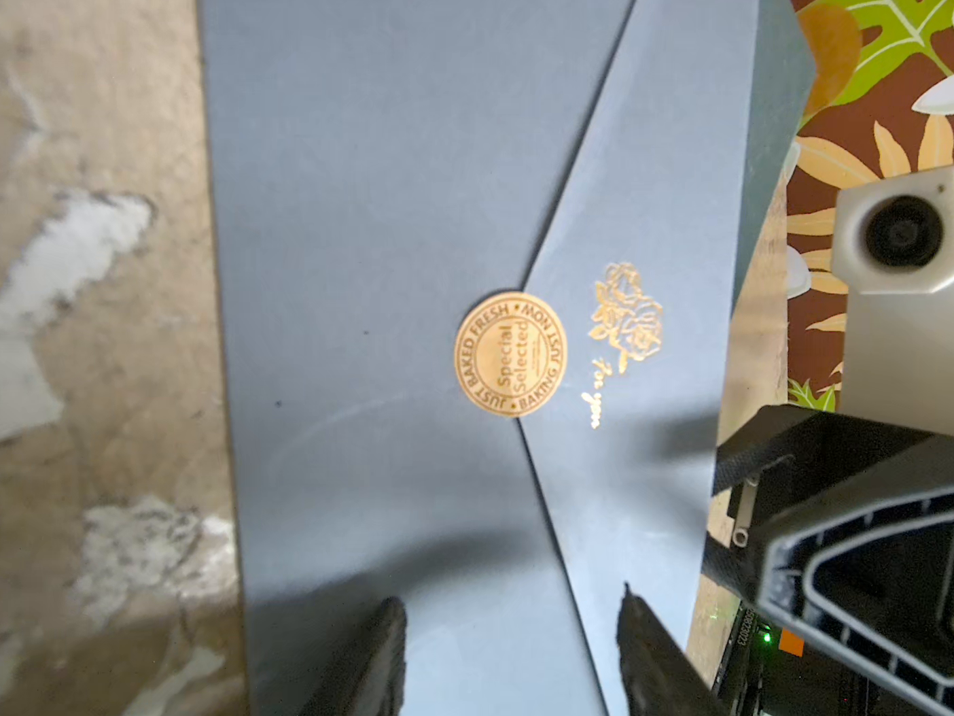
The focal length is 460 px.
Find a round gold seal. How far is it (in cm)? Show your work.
Location: (510, 348)
Edge pixels: (511, 292), (511, 416)
Size in pixels = 416 - 292 = 124 px
True size: about 2.7 cm
Distance = focal length * true size / size in pixels = 460 * 2.7 / 124 = 10.0 cm
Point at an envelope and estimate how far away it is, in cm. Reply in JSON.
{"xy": [478, 132], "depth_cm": 9.2}
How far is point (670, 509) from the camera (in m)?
0.13
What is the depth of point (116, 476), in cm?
6.2
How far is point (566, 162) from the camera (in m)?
0.10
